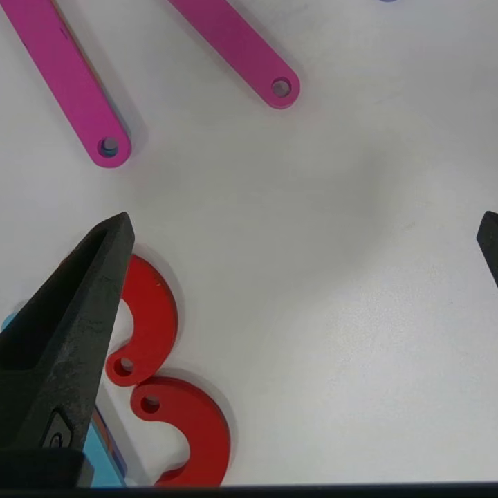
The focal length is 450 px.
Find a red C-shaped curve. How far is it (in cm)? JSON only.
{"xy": [149, 298], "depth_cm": 21.5}
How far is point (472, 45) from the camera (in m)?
0.20
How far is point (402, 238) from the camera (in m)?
0.21
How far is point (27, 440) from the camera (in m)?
0.07
